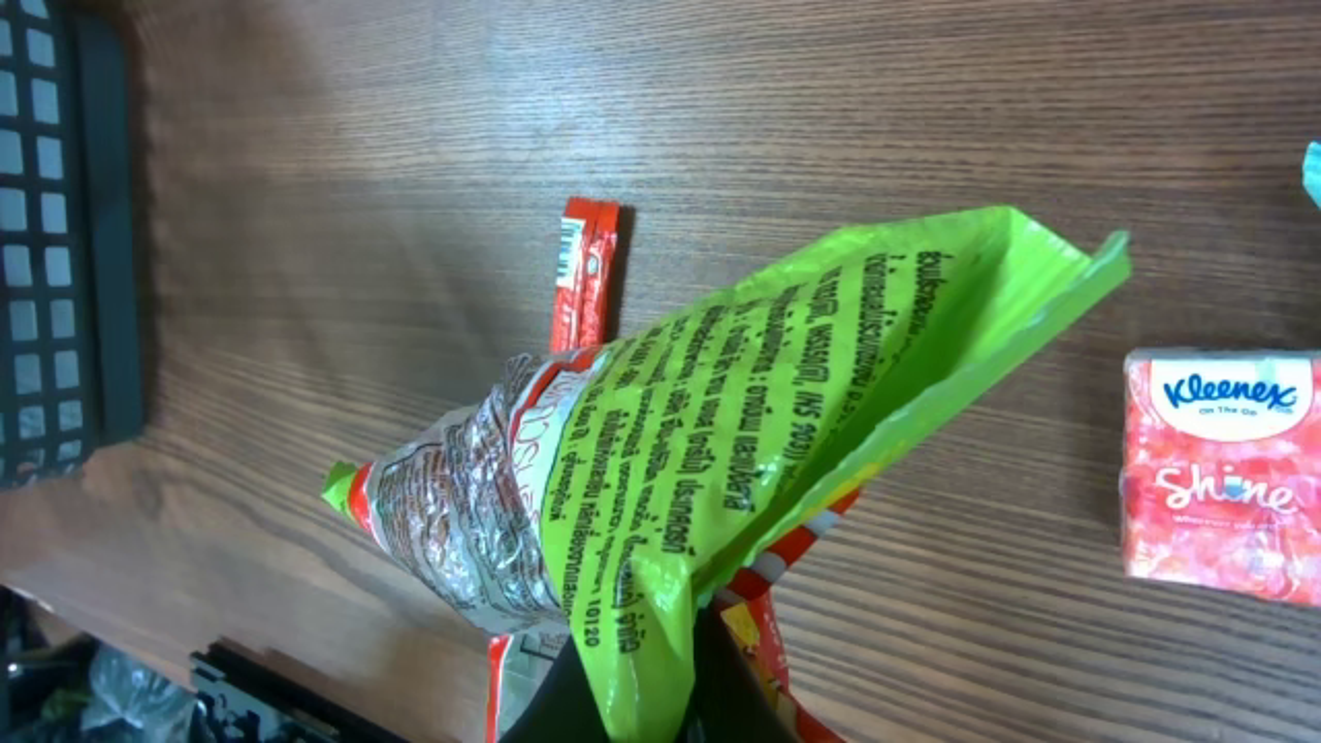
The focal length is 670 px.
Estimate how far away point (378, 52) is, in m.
0.37
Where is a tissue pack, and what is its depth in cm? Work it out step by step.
Pixel: (1222, 473)
Endpoints: (1220, 353), (1220, 589)
Span in pixels = 589 - 353 = 236 px
Physical span: about 6.7 cm
Distance = focal length * physical span / span in pixels = 670 * 6.7 / 236 = 19.0 cm
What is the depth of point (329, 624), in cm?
45.0
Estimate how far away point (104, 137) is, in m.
0.48
